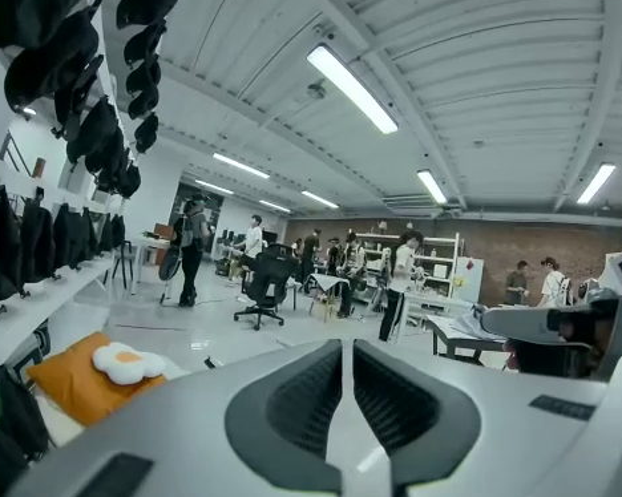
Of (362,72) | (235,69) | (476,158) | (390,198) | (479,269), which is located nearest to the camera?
(362,72)

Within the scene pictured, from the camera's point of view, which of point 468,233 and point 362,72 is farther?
point 468,233

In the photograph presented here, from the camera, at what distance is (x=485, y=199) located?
125.65 inches

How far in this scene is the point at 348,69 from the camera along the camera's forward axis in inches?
52.00

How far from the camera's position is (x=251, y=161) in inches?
179.59

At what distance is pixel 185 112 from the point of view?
2.902 meters

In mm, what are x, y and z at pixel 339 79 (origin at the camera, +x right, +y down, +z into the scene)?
(192, -1482, 1429)

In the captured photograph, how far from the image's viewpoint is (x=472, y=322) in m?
1.205

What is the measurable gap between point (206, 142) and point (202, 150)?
0.191 meters

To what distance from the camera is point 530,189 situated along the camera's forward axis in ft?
7.330

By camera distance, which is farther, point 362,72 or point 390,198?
point 390,198

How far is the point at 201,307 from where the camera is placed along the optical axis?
270.0 centimetres

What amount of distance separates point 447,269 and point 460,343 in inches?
125.26

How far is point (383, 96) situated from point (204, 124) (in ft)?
10.352

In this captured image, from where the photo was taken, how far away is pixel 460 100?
1.462 metres

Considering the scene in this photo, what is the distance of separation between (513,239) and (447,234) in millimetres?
1491

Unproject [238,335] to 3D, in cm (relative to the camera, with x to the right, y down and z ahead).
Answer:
(-81.1, 94.7, 212.3)

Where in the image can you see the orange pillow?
[79,379]
